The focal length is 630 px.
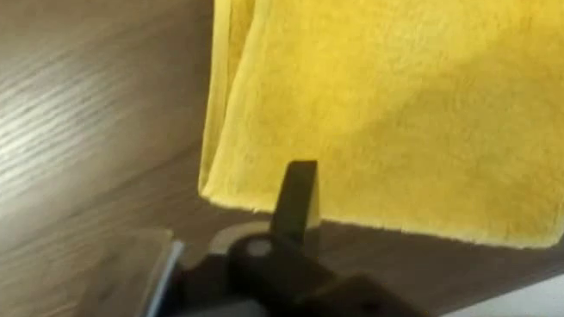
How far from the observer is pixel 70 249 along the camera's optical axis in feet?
1.200

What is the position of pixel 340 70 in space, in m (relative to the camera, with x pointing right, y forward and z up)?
(0.024, 0.252, 0.036)

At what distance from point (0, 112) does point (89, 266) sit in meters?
0.099

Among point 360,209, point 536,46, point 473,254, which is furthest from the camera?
point 473,254

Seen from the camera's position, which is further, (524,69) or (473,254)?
(473,254)

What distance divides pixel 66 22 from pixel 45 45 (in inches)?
0.64

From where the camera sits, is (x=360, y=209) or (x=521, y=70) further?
(x=360, y=209)

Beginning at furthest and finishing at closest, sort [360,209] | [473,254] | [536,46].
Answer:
[473,254]
[360,209]
[536,46]

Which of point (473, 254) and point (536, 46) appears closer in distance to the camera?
point (536, 46)

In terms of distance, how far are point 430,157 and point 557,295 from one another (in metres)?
0.133

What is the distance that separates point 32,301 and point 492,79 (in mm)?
292

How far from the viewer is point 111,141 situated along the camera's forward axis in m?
0.319

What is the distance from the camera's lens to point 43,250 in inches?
14.52

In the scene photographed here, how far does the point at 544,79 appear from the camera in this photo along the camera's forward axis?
9.29 inches

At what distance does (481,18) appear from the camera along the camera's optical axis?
0.230m

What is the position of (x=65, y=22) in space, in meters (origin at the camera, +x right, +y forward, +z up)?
(-0.091, 0.288, 0.059)

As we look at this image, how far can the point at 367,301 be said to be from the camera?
94 mm

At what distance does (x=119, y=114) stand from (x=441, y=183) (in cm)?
15.2

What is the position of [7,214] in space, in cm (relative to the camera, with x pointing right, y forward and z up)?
(-13.9, 35.7, -2.8)

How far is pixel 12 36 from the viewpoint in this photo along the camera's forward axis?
0.296 meters

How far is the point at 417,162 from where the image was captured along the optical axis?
0.265m

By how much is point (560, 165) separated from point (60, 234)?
0.257 metres

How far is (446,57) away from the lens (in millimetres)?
241
